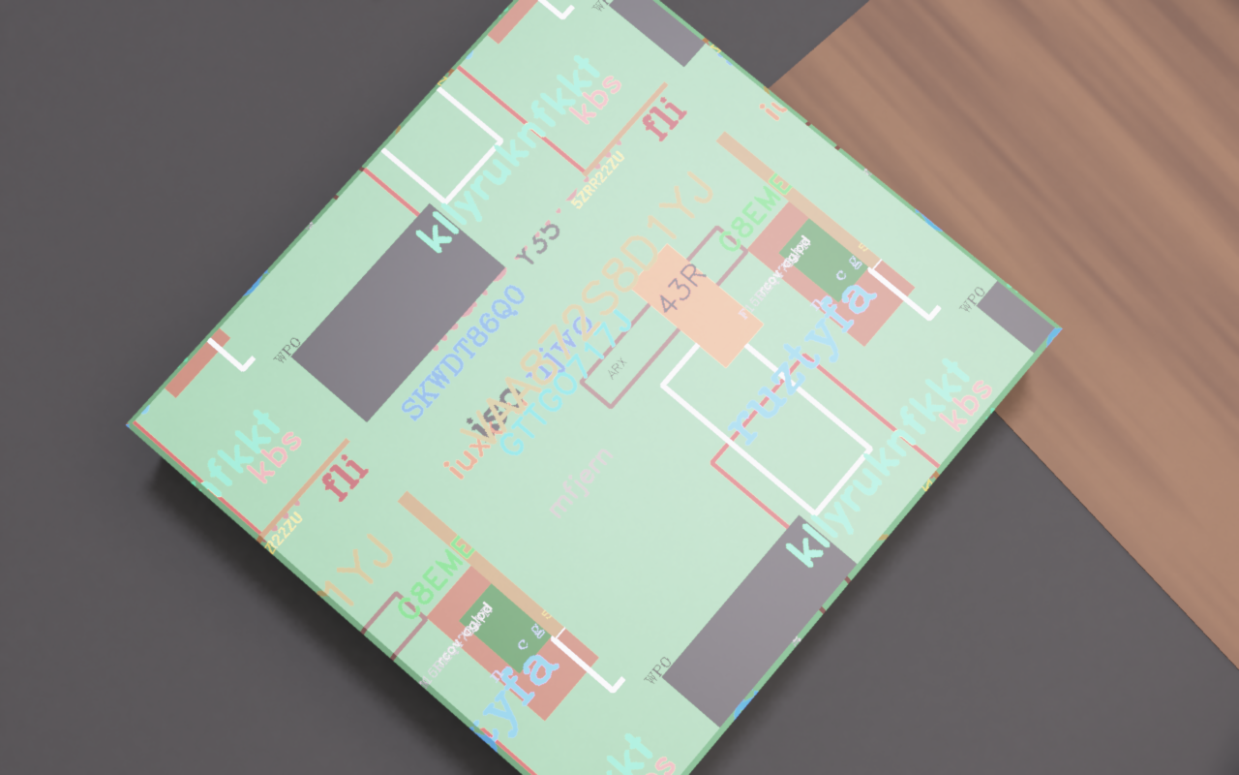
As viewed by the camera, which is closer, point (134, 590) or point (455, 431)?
point (455, 431)

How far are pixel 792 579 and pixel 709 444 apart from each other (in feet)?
0.069

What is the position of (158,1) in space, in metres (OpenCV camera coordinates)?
(-0.070, -0.058, 0.311)

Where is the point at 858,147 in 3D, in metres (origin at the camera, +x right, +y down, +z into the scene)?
(0.036, -0.036, 0.307)

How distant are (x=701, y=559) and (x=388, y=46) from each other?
9.5cm

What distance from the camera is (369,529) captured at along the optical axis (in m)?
0.272

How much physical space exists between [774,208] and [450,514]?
60mm

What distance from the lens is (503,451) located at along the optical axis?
0.274 metres

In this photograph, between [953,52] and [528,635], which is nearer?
[528,635]

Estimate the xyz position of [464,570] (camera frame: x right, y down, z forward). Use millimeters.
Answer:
(-20, 24, 271)

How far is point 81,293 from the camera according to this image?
30.3 cm

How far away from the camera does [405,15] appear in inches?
12.25

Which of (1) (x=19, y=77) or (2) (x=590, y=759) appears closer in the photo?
(2) (x=590, y=759)

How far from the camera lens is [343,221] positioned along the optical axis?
0.918 ft

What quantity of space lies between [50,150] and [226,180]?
0.088ft

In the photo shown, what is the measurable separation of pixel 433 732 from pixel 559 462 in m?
0.046

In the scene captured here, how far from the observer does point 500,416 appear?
10.83 inches

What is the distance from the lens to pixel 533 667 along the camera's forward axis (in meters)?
0.269

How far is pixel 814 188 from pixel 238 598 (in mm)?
100

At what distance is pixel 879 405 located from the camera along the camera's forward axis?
10.84 inches

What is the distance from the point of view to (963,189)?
12.04 inches
